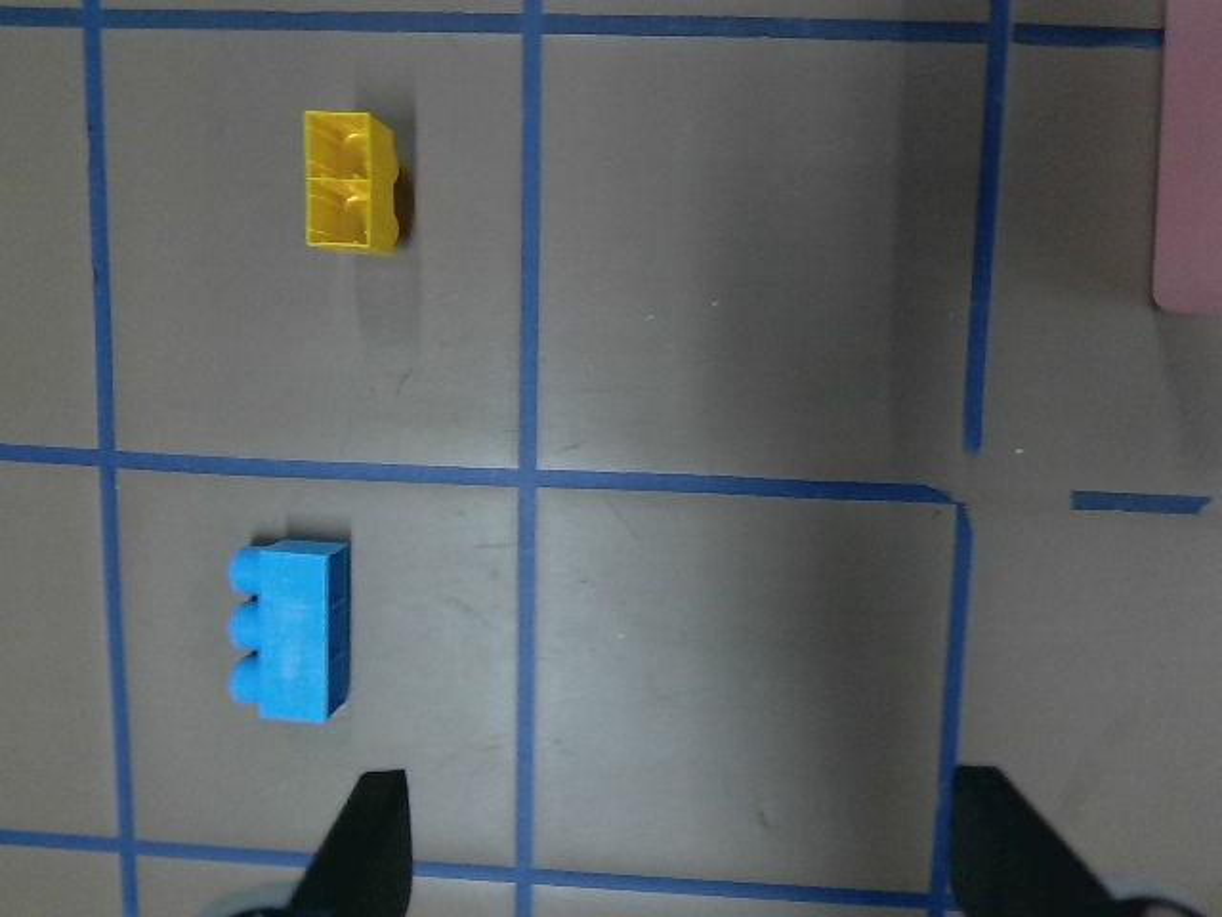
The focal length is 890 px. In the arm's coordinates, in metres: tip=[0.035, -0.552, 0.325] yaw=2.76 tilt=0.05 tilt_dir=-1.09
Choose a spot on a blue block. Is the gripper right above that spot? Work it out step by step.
Blue block: pixel (291, 629)
Where the gripper would land: (667, 518)
Gap right in the image ≈ -0.202 m
Gap up in the image ≈ -0.052 m
Image right, in the arm's axes = (cos(yaw), sin(yaw)) = (cos(2.76), sin(2.76)) = (-0.928, 0.372)
Image up, in the arm's axes = (-sin(yaw), cos(yaw)) = (-0.372, -0.928)
Move = gap right * image right + gap up * image up = -0.202 * (-0.928, 0.372) + (-0.052) * (-0.372, -0.928) = (0.207, -0.027) m
Goal = tip + move = (0.035, -0.552) + (0.207, -0.027) = (0.242, -0.579) m
Distance to move = sqrt(0.207^2 + (-0.027)^2) = 0.209 m
Lined up (within 0.02 m)? 0.209 >= 0.02, so no
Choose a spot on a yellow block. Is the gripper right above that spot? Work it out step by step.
Yellow block: pixel (350, 144)
Where the gripper would land: (667, 518)
Gap right in the image ≈ -0.156 m
Gap up in the image ≈ 0.198 m
Image right, in the arm's axes = (cos(yaw), sin(yaw)) = (cos(2.76), sin(2.76)) = (-0.928, 0.372)
Image up, in the arm's axes = (-sin(yaw), cos(yaw)) = (-0.372, -0.928)
Move = gap right * image right + gap up * image up = -0.156 * (-0.928, 0.372) + 0.198 * (-0.372, -0.928) = (0.071, -0.242) m
Goal = tip + move = (0.035, -0.552) + (0.071, -0.242) = (0.106, -0.794) m
Distance to move = sqrt(0.071^2 + (-0.242)^2) = 0.252 m
Lined up (within 0.02 m)? 0.252 >= 0.02, so no
